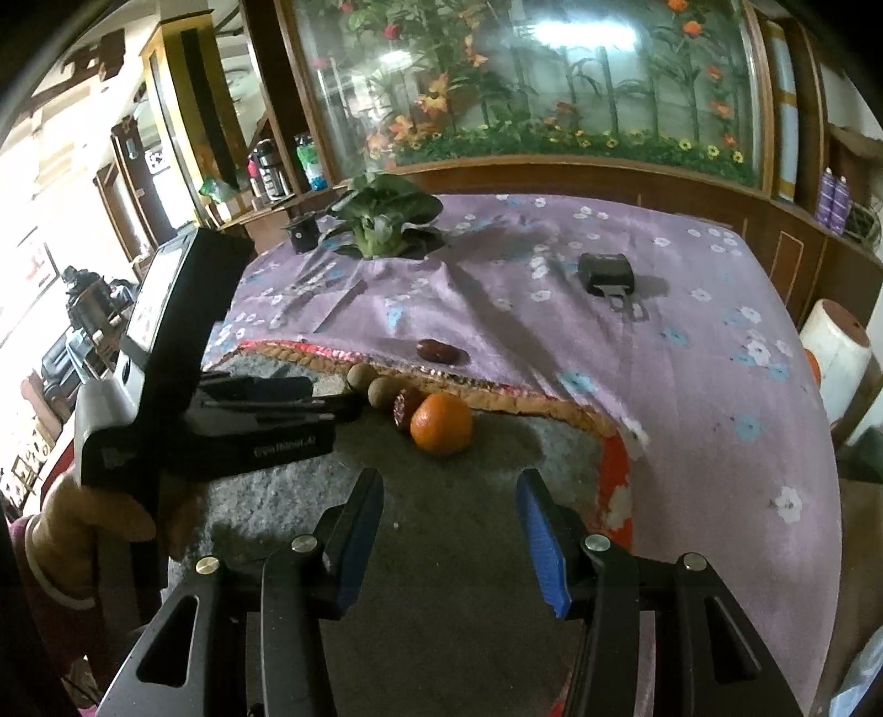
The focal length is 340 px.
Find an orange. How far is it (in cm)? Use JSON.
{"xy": [442, 419], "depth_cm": 17.5}
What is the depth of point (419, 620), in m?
0.131
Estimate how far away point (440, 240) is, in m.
0.414
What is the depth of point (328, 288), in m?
0.395
